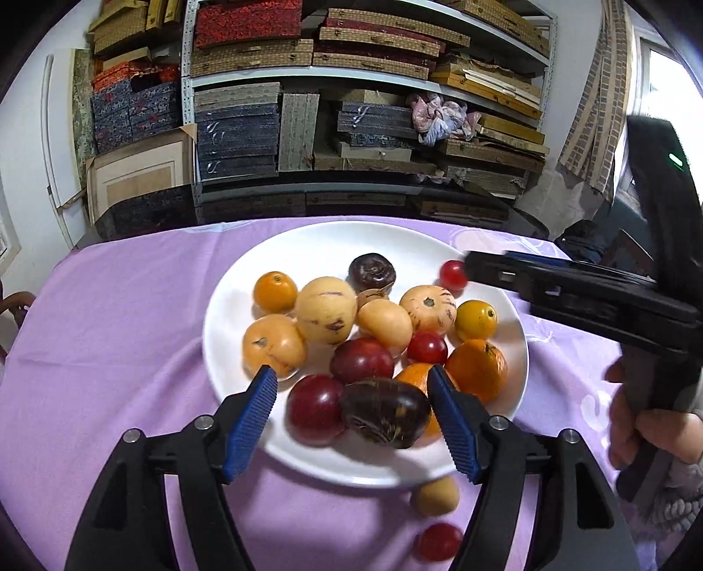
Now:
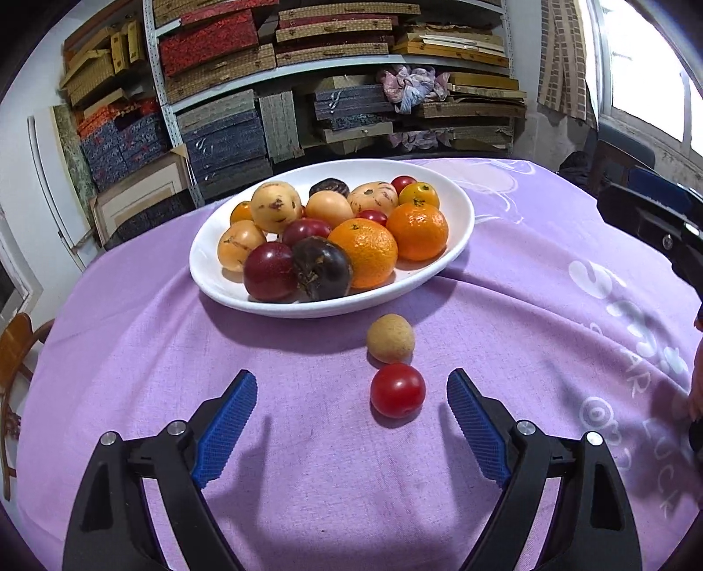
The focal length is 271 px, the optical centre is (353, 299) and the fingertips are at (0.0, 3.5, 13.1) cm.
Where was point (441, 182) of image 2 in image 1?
[495, 292]
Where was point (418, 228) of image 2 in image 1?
[485, 379]
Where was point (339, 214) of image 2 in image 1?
[400, 337]
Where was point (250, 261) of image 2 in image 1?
[298, 399]
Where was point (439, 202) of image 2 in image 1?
[497, 329]
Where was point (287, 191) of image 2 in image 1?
[349, 303]
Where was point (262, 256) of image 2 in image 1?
[316, 398]
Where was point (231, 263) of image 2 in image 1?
[255, 365]
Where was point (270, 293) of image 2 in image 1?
[313, 438]
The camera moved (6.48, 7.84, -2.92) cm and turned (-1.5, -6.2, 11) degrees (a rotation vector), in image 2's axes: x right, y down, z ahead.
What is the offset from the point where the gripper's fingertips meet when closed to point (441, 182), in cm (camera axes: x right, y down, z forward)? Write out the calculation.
Match in image 1: (495, 292)
Lens distortion: large, but it has little effect on this depth
Without the rotation = (495, 292) rotated by (1.5, 6.2, -11) degrees = (530, 252)
Disparity in x = 530 − 441 = 89 px
Pixels from centre = 530 − 353 = 177 px
Depth = (focal length × move right − pixels from centre × move ahead) ÷ disparity = (271 × 6.48 − 177 × (-2.92)) ÷ 89 = (1756.08 − (-516.84)) ÷ 89 = 2272.92 ÷ 89 = 25.5 cm
Right of the camera ≈ 9.3 cm
Down from the camera ≈ -12.3 cm
From the fingertips = (right, down, depth) − fingertips = (9.3, -12.3, 25.5) − (0.0, 3.5, 13.1) = (9.3, -15.8, 12.4) cm
Between the fingers? no
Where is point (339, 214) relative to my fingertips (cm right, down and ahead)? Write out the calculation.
Match in image 1: (400, 337)
Lens distortion: small
Without the rotation = (400, 337) rotated by (1.5, 6.2, -11) degrees = (436, 318)
Disparity in y = 318 − 214 = 104 px
Pixels from centre = 318 − 299 = 19 px
Depth = (focal length × move down − pixels from centre × move ahead) ÷ disparity = (271 × 7.84 − 19 × (-2.92)) ÷ 104 = (2124.64 − (-55.48)) ÷ 104 = 2180.12 ÷ 104 = 21.0 cm
Right of the camera ≈ -1.1 cm
Down from the camera ≈ -6.9 cm
From the fingertips = (right, down, depth) − fingertips = (-1.1, -6.9, 21.0) − (0.0, 3.5, 13.1) = (-1.1, -10.4, 7.9) cm
Between the fingers? no
